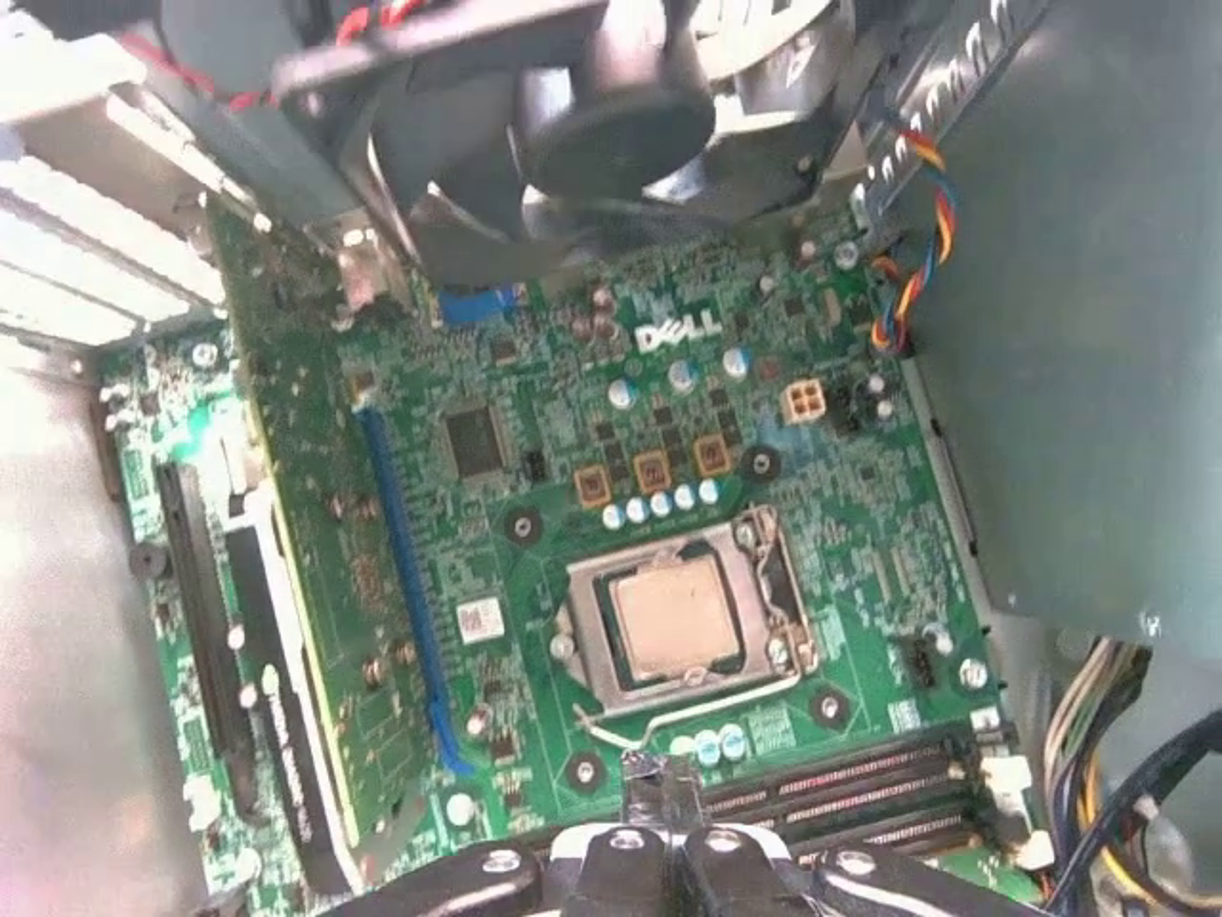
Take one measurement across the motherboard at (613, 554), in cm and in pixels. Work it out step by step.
True size ≈ 25.2 cm
Edges: (132, 564), (960, 547)
Size in pixels = sqrt((960 - 132)^2 + (564 - 547)^2) = 828 px
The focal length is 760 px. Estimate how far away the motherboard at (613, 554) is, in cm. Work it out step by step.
Distance = focal length * true size / size in pixels = 760 * 25.2 / 828 = 23.1 cm
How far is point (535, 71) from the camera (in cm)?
12.1
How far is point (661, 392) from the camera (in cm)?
23.5
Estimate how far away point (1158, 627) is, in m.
0.158
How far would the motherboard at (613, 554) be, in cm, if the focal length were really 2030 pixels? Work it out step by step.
Distance = focal length * true size / size in pixels = 2030 * 25.2 / 828 = 61.8 cm
